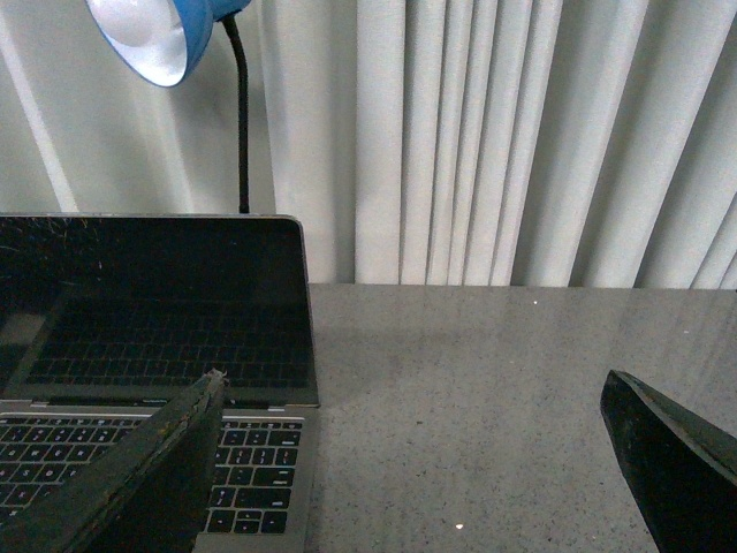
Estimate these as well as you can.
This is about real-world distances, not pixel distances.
Operator: distance between the spot at pixel (x=347, y=254) and the spot at pixel (x=381, y=164)?
Robot: It's about 15.3 centimeters.
Operator: I want to know how far the spot at pixel (x=139, y=527) is from the spot at pixel (x=225, y=111).
Robot: approx 53.3 centimeters
Operator: How long would a straight line from the spot at pixel (x=124, y=493) to the spot at pixel (x=400, y=130) be?
Robot: Roughly 48.9 centimeters.
Operator: Out of the spot at pixel (x=139, y=527) and the spot at pixel (x=381, y=164), which is closer in?
Robot: Pretty sure it's the spot at pixel (x=139, y=527).
